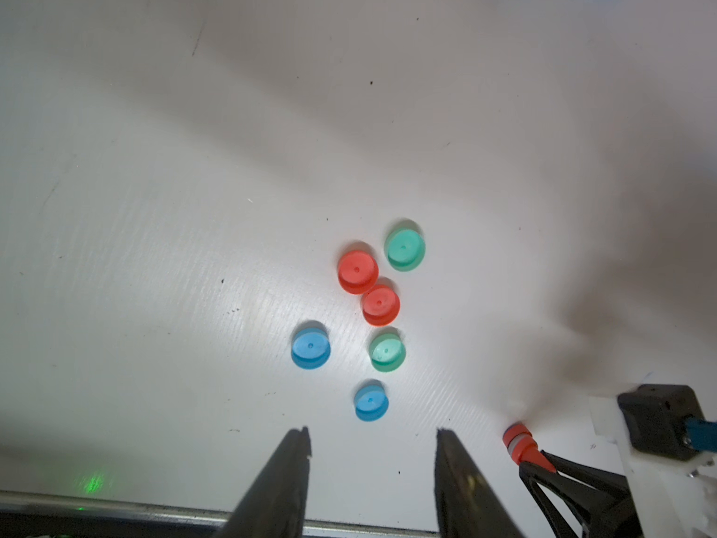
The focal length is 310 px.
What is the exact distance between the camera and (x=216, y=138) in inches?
6.52

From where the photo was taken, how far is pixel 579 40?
188mm

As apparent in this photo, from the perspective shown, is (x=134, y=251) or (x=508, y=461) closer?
(x=134, y=251)

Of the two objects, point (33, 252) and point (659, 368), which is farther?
point (659, 368)

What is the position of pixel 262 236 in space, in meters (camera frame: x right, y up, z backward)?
(-0.056, 0.018, -0.186)

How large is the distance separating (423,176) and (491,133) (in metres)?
0.051

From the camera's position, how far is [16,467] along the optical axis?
199 millimetres

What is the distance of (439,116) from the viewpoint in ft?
0.608

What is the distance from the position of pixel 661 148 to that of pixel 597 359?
0.175 metres

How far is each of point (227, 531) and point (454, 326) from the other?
0.660ft

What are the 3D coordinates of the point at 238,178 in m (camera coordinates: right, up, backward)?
(-0.065, 0.046, -0.174)

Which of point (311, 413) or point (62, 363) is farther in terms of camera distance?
point (311, 413)

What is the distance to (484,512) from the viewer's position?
0.206ft

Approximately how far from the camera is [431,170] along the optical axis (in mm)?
195

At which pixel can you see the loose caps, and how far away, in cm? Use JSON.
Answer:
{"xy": [378, 304], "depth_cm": 21.3}

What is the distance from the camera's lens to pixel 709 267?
0.279m

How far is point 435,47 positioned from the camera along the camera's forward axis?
0.173m

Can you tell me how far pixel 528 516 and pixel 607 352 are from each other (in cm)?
19.9
